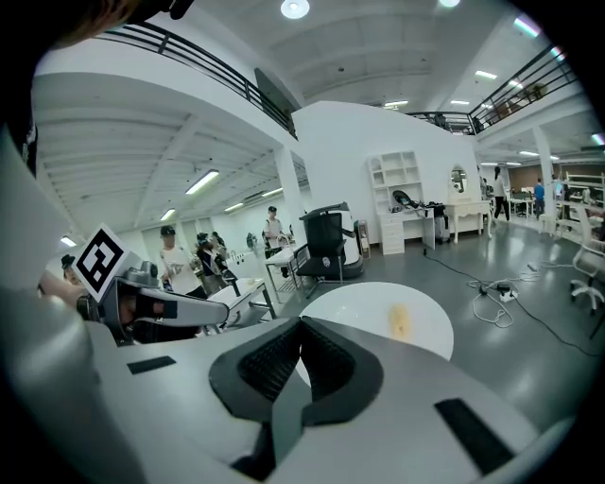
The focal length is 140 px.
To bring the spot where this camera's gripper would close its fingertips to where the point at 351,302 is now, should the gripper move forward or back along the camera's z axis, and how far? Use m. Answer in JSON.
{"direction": "forward", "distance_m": 0.416}

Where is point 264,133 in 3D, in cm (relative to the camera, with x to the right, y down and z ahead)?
(-56.1, -163.8, 173.4)

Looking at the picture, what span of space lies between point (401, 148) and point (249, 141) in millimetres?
2937

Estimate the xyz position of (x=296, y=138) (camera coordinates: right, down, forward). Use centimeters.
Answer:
(-14.8, -256.0, 293.3)

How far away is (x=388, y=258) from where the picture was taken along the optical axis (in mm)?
2267

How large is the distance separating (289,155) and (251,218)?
3.463 meters

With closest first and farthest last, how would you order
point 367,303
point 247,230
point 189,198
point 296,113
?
1. point 367,303
2. point 296,113
3. point 189,198
4. point 247,230

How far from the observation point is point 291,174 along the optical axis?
234.8 cm

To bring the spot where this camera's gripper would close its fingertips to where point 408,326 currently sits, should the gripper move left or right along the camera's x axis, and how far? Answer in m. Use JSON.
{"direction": "right", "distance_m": 0.321}

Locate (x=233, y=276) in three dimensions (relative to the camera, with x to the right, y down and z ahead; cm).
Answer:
(-61.3, 27.3, 117.0)

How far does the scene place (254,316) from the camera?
1.448 m

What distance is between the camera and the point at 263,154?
2775mm

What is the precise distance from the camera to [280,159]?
7.535 ft

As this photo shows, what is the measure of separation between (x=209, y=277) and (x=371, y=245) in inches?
131.41

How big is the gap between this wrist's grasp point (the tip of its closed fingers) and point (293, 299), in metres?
1.859

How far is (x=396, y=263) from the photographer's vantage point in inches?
80.22

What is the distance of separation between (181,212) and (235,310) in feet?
16.108

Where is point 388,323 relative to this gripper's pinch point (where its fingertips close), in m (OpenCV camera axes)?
(0.274, 0.192, 0.267)

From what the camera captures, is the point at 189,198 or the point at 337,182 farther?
the point at 189,198

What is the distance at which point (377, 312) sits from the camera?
1.428ft

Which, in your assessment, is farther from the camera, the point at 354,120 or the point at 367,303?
the point at 354,120

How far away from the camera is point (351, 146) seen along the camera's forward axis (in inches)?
100.22

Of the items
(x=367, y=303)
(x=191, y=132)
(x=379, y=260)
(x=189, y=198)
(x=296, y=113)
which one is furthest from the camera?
(x=189, y=198)

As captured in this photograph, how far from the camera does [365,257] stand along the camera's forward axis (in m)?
2.489

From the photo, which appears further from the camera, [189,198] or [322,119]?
[189,198]

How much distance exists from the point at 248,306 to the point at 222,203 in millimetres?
4550

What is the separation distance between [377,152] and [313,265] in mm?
2642
